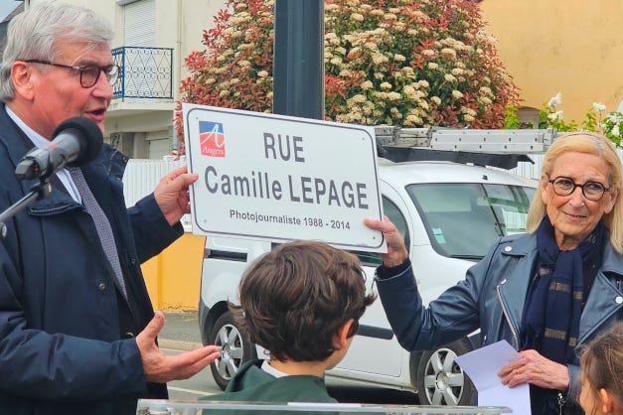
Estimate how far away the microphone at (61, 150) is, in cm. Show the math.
Edges: (19, 179), (89, 118)
Actual size across the line of sight ≈ 22.4 cm
Size in pixels = √((89 - 19)² + (179 - 118)²) = 93 px
Focal length ≈ 1200 px
Depth = focal length × actual size / size in pixels = 1200 × 22.4 / 93 = 289.0 cm
